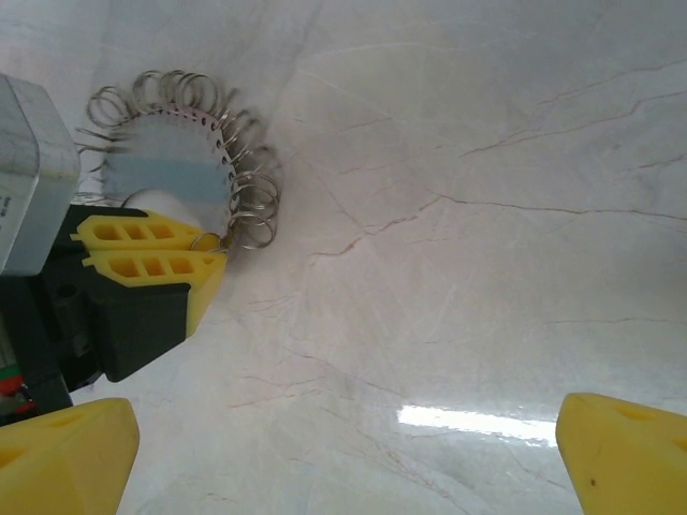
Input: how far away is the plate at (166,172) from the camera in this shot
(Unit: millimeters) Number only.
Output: 256
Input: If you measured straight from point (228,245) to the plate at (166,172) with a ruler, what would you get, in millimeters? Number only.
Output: 70
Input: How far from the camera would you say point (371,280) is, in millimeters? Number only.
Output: 174
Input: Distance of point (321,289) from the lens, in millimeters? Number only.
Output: 192
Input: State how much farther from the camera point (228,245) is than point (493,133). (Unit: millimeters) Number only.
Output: 91
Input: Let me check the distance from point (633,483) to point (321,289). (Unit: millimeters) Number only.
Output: 137
